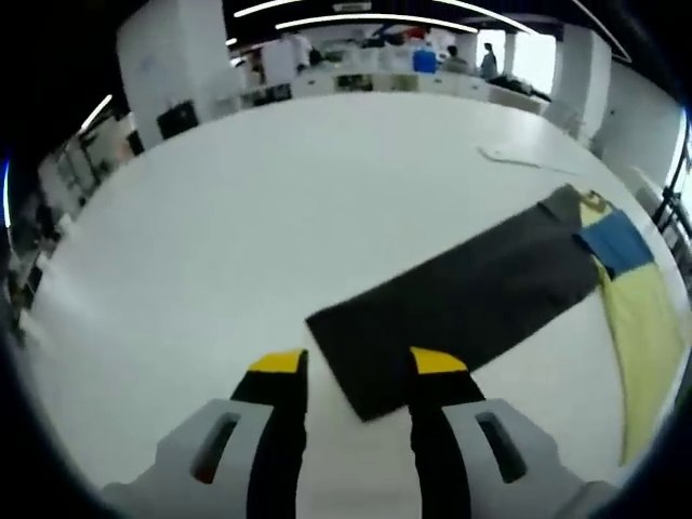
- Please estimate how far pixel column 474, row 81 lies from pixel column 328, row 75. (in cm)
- 140.1 centimeters.
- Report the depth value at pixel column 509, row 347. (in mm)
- 129 millimeters.
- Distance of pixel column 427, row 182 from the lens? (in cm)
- 26.7 centimeters.
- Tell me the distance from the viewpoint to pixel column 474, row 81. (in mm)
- 1544 millimeters.
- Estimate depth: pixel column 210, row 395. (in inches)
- 4.6 inches.
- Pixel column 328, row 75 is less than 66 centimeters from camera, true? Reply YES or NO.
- NO.
